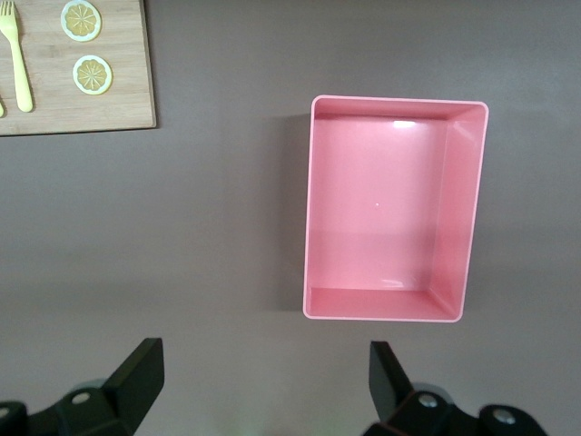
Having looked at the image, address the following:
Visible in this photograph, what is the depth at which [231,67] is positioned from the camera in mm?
555

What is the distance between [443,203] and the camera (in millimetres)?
584

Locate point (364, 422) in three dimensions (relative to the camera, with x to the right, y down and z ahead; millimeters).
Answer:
(138, 391, 671)

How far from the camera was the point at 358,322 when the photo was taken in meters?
0.633

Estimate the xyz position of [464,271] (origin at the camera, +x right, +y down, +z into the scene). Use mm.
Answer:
(253, 76, 516)

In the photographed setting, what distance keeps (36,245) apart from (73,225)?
7.8 centimetres

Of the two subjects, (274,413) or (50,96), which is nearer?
(50,96)

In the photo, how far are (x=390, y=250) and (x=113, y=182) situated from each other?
1.593 feet

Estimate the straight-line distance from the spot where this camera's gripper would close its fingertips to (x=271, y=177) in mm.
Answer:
443

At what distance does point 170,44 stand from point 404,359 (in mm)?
675

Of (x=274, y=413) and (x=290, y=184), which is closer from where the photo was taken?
(x=290, y=184)

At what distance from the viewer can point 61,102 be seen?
0.552 m

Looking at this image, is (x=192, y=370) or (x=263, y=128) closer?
(x=263, y=128)

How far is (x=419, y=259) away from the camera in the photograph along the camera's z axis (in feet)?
2.009

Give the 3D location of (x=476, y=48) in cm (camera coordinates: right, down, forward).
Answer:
(28.9, -27.0, 54.9)

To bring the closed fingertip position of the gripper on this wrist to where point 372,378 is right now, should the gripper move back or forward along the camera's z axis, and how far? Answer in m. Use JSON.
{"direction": "back", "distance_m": 0.021}

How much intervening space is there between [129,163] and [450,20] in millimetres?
563

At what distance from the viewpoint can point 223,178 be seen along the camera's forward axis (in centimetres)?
58.7

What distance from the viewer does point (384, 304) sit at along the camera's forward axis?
571 millimetres

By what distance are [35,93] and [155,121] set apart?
0.189 m

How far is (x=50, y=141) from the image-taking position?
575mm

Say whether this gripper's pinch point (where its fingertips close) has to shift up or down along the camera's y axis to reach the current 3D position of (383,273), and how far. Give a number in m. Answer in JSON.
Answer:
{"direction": "down", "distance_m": 0.036}

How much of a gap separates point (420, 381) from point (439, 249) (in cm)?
26.0

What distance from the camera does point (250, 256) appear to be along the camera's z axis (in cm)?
61.1

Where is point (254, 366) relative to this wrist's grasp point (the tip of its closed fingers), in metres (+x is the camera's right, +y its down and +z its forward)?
(-0.060, 0.213, 0.485)
